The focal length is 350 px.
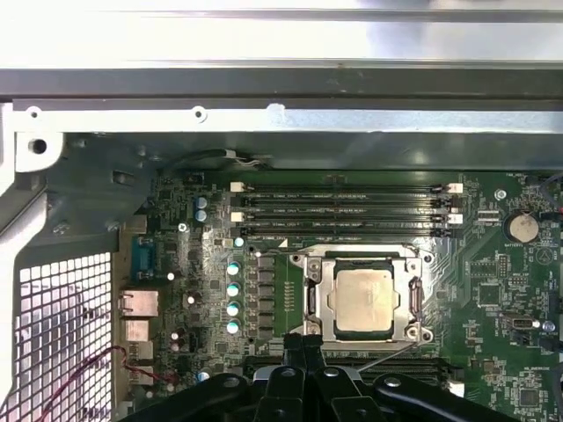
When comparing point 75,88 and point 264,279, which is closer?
point 75,88

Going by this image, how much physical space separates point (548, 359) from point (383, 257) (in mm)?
141

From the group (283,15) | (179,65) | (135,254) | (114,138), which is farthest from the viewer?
(283,15)

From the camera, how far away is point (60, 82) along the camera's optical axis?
4.06 inches

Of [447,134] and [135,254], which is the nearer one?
[447,134]

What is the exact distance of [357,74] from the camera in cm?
10.1

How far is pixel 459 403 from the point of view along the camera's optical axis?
0.095 meters

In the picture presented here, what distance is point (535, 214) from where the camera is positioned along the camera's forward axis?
0.247 m

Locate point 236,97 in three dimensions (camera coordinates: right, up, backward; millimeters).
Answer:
(-13, 35, -103)

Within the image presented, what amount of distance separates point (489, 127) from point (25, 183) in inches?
5.71

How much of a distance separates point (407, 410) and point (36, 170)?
13.2 cm

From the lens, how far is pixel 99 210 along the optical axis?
0.540ft

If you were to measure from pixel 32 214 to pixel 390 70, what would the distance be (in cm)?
12.6

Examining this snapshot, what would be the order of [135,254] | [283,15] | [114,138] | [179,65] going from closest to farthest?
[179,65] → [114,138] → [135,254] → [283,15]

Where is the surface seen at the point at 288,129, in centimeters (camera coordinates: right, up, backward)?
(0.3, 2.5, -10.3)

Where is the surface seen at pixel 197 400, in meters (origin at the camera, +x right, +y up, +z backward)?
(-0.023, -0.052, -0.096)

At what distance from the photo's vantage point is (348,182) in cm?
25.0

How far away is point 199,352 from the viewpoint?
252mm

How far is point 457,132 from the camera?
0.102m

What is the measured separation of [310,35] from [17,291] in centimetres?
25.6

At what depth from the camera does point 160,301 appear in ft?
0.761

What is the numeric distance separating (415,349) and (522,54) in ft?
0.792

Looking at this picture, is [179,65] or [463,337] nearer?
[179,65]
